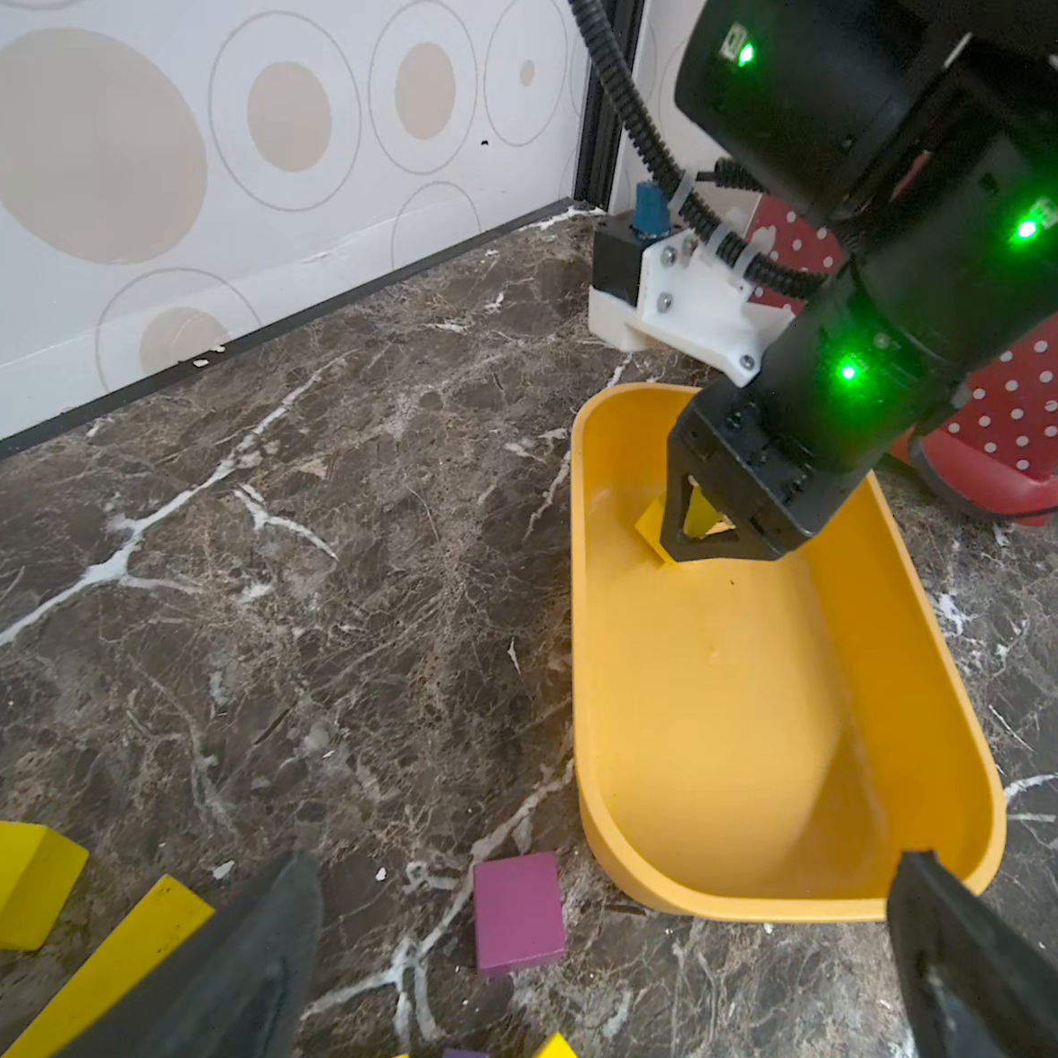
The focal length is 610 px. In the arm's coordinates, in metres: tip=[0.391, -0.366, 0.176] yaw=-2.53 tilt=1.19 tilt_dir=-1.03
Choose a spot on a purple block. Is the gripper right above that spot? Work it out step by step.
Purple block: pixel (517, 898)
Spot straight below the gripper: (529, 1006)
Offset right in the image: about -0.009 m
Offset up in the image: about 0.026 m
Image right, in the arm's axes = (cos(yaw), sin(yaw)) = (cos(-2.53), sin(-2.53)) = (-0.819, -0.574)
Image up, in the arm's axes = (-sin(yaw), cos(yaw)) = (0.574, -0.819)
Move = offset right * image right + offset up * image up = -0.009 * (-0.819, -0.574) + 0.026 * (0.574, -0.819) = (0.022, -0.016) m
Target = tip + move = (0.391, -0.366) + (0.022, -0.016) = (0.413, -0.382) m
Distance to move = sqrt(0.022^2 + (-0.016)^2) = 0.027 m
Lined up (within 0.02 m)? 0.027 >= 0.02, so no
